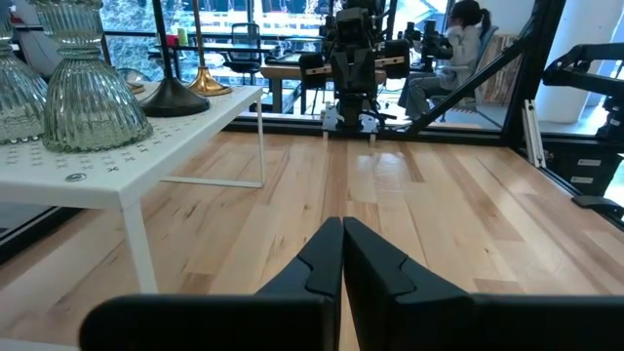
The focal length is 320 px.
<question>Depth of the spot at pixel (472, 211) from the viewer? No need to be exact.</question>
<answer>~0.48 m</answer>
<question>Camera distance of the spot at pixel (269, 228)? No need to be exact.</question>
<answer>~0.43 m</answer>
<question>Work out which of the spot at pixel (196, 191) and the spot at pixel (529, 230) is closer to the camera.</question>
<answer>the spot at pixel (529, 230)</answer>
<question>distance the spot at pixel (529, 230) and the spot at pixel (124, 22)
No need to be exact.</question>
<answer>~4.99 m</answer>
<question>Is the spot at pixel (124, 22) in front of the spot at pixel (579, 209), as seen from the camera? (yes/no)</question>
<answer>no</answer>
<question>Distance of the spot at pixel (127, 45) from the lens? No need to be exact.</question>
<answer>~4.02 m</answer>
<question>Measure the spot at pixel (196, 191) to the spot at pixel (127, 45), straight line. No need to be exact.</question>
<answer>~4.50 m</answer>
